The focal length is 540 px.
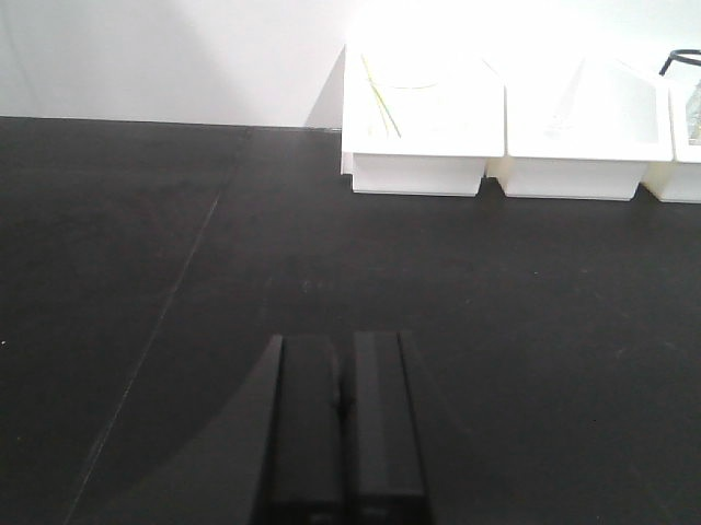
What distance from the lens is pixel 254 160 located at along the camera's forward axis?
0.63 meters

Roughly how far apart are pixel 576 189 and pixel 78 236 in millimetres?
476

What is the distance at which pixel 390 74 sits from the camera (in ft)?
2.28

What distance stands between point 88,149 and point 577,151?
0.54 m

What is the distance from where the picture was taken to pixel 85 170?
0.60m

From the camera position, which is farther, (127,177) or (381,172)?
(127,177)

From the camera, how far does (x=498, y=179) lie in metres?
0.57

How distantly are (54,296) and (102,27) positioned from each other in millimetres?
423

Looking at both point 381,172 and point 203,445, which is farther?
point 381,172

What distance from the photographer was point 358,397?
8.9 cm

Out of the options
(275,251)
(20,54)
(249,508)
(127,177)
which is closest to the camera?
(249,508)

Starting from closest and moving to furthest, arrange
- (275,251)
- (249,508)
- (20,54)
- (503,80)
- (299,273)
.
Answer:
(249,508)
(299,273)
(275,251)
(503,80)
(20,54)

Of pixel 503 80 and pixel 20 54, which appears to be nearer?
pixel 503 80

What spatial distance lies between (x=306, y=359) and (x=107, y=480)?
224 mm

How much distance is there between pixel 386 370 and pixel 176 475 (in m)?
0.04

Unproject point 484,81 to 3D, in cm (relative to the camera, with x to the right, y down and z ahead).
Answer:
(14.5, -15.8, 54.0)

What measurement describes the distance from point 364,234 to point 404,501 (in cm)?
42.2

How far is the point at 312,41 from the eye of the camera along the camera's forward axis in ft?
2.25

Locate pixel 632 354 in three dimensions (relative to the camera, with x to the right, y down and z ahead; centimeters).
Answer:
(19.5, 7.6, 36.2)

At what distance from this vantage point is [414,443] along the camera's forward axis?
7.9cm

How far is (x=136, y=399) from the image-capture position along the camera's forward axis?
12.53 inches

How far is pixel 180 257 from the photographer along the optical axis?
45.0cm

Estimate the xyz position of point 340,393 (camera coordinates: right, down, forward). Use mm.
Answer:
(0, 26, 94)
